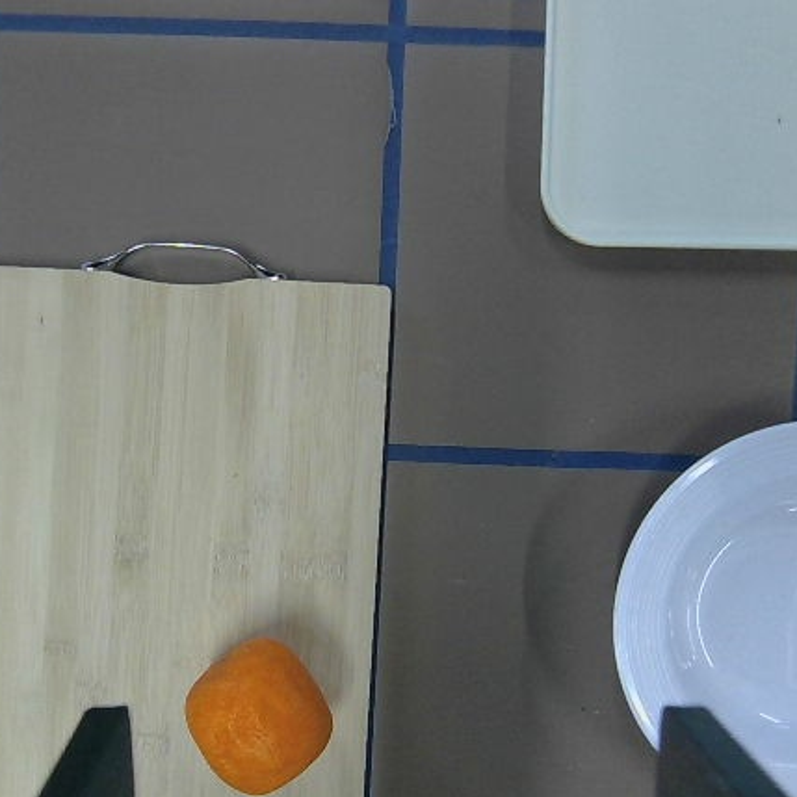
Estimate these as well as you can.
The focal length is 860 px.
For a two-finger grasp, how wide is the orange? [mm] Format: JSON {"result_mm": 67}
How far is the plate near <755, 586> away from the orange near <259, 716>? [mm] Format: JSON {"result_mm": 293}
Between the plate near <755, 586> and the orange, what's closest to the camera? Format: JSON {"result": "orange"}
